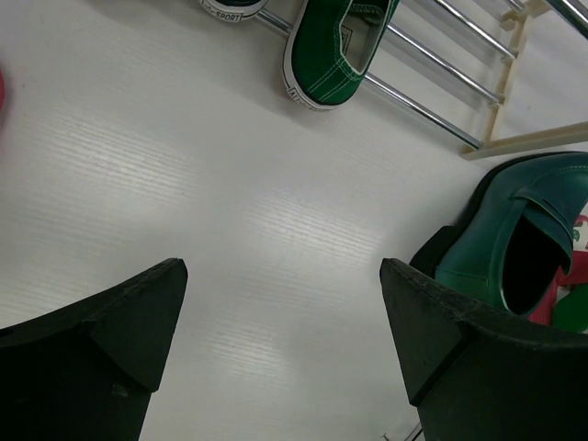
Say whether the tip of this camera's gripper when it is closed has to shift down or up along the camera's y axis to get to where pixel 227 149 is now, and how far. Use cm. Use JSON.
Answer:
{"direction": "up", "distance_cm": 8.4}

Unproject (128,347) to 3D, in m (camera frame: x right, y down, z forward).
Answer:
(-0.047, 0.034, 0.100)

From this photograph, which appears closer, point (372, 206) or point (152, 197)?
point (152, 197)

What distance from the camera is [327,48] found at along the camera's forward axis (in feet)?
0.825

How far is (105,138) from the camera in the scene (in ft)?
0.929

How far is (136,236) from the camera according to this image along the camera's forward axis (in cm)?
29.4

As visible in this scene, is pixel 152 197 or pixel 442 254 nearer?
pixel 152 197

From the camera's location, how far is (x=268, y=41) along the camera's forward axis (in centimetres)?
32.7

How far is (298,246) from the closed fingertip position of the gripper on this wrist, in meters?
0.197

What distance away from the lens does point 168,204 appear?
30.2 cm

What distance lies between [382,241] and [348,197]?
62mm

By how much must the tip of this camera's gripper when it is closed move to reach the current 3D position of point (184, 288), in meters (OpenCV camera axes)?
(-0.041, 0.010, 0.000)

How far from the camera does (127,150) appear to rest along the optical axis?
289 mm

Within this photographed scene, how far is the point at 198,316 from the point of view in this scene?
0.315 metres

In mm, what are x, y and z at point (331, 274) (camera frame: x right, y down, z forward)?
(35, 48, 360)

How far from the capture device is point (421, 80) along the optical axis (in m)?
0.391

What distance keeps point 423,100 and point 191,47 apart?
245 millimetres

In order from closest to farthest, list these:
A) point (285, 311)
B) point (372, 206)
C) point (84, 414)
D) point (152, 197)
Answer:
point (84, 414) → point (152, 197) → point (285, 311) → point (372, 206)

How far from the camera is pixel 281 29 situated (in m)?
0.331

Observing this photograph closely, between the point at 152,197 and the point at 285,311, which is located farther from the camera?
the point at 285,311

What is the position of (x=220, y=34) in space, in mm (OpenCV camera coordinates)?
(-67, -167, 312)

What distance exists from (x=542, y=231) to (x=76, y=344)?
15.41 inches

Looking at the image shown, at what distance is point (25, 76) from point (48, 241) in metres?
0.123

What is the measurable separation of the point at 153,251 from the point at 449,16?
1.313 feet

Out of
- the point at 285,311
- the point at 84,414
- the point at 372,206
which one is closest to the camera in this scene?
the point at 84,414

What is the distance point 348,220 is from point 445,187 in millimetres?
130

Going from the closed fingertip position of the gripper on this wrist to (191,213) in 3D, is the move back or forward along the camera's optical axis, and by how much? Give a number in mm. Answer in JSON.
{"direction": "forward", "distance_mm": 160}
